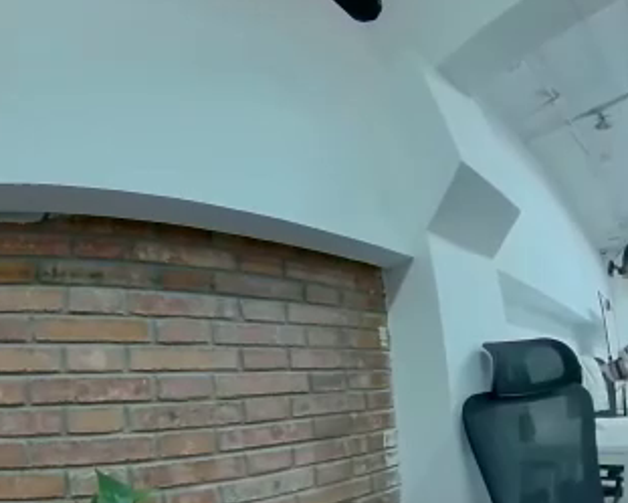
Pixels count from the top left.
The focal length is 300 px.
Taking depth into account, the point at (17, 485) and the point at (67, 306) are 35 centimetres apart.
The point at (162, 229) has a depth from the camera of 65 centimetres.
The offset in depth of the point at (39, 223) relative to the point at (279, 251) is -29 centimetres.
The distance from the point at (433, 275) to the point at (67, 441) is 92 centimetres.
